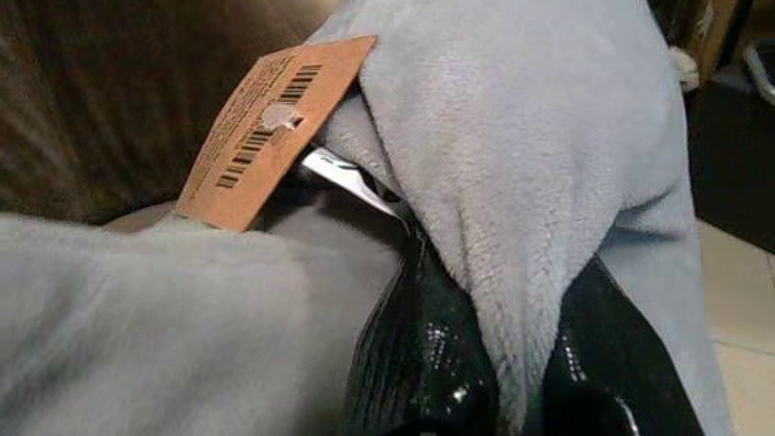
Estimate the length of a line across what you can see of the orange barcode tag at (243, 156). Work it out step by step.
True span ≈ 4.8 cm
Edges: (198, 219), (326, 43)
Span in the image = √((326 - 198)² + (219 - 43)²) = 218 px
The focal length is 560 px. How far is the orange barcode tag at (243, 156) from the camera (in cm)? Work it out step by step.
Distance = focal length × true span / span in the image = 560 × 4.8 / 218 = 12.3 cm
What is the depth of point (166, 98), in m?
0.589
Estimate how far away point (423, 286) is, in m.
0.070
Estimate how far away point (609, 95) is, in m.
0.098
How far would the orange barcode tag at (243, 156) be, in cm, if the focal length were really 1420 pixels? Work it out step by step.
Distance = focal length × true span / span in the image = 1420 × 4.8 / 218 = 31.3 cm
